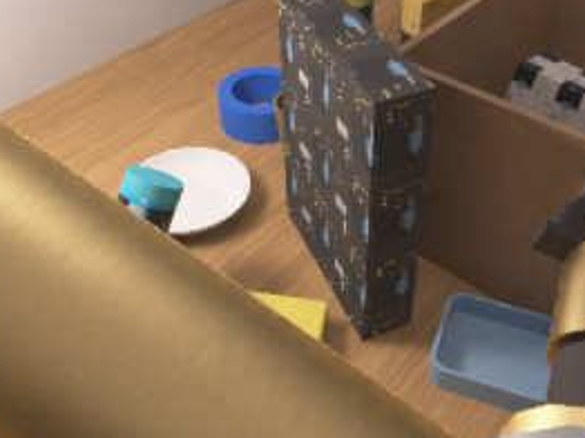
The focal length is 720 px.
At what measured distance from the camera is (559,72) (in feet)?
2.501

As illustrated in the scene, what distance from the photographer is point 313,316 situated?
2.229 feet

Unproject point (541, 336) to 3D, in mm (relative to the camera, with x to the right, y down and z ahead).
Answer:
(235, 110, 685)

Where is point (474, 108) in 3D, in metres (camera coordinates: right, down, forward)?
(0.157, -0.095, 0.607)

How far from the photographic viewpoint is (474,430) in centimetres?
62.3

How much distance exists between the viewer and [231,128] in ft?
3.009

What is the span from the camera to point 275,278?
2.471ft

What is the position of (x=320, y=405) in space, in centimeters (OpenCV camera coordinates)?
(0.8, 5.3, 21.4)

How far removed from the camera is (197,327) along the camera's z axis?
0.694ft

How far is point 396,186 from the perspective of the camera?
1.871 feet

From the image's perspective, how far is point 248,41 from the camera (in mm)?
1110

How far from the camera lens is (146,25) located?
1098 millimetres
